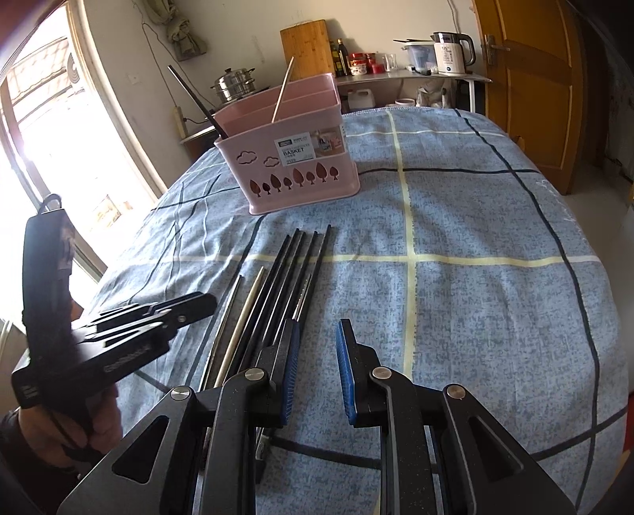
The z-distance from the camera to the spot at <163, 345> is 5 inches.
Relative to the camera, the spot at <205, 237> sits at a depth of 12 inches.
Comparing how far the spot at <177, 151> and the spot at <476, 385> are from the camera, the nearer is the spot at <476, 385>.
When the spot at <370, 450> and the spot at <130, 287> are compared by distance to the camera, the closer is the spot at <370, 450>.
